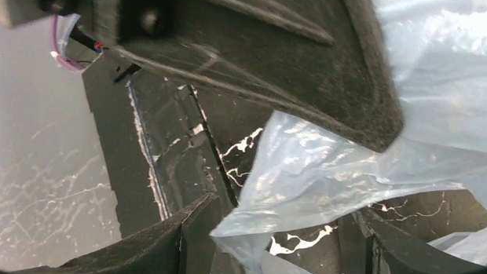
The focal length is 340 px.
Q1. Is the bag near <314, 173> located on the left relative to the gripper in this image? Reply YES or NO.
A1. NO.

